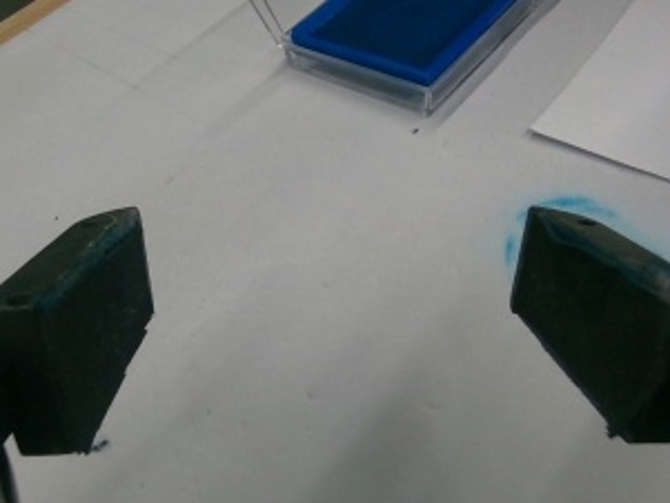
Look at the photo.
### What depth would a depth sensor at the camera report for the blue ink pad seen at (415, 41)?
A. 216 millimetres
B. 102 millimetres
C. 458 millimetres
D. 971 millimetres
A. 216 millimetres

